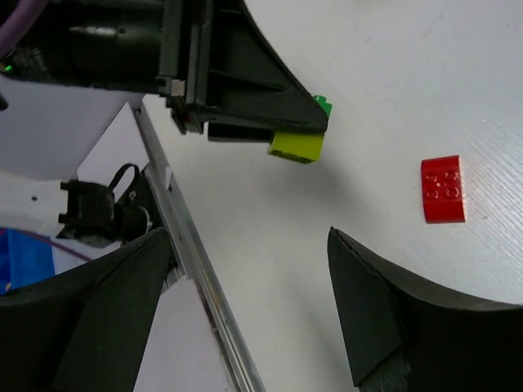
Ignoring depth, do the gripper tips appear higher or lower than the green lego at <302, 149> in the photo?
lower

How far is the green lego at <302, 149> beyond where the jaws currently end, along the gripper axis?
about 2.9 in

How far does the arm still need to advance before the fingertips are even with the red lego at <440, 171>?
about 4.8 in

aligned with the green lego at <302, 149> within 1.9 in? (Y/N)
Y

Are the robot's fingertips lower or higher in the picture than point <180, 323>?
higher

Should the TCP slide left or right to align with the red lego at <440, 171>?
right

